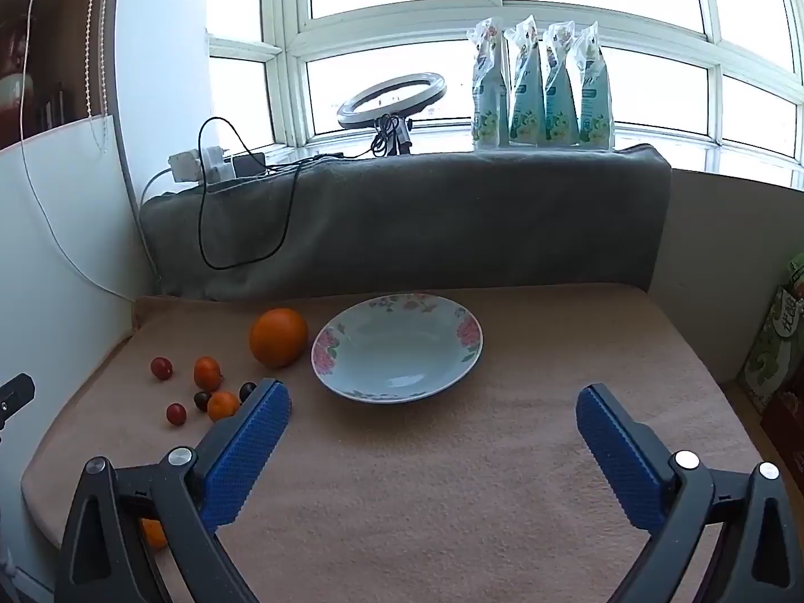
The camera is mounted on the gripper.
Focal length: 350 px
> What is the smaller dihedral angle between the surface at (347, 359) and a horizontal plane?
23°
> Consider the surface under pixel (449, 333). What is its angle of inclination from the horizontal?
25°
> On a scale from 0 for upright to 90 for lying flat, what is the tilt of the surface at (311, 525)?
90°
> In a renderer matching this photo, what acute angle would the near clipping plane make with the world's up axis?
31°
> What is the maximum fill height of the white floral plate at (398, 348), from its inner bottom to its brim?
1.0 in
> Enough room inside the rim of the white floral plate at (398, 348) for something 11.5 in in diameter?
No
